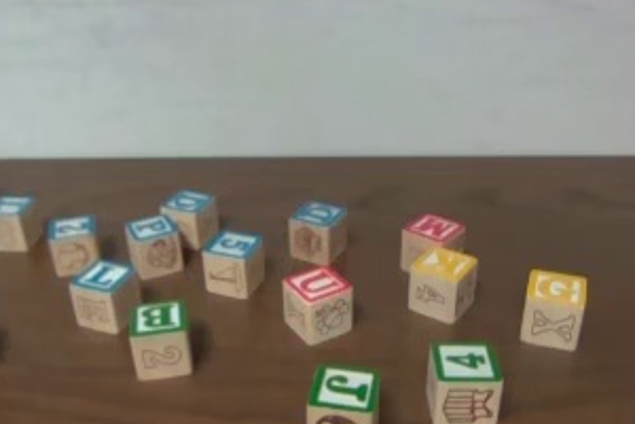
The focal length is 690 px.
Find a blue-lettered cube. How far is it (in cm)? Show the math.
Location: (104, 283)
Edge pixels: (104, 261), (104, 331)
Size in pixels = 331 - 261 = 70 px
Real size ≈ 4.2 cm
Distance = focal length × real size / size in pixels = 690 × 4.2 / 70 = 41.4 cm
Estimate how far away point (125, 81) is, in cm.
61.3
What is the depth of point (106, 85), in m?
0.616
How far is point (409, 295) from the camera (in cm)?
41.3
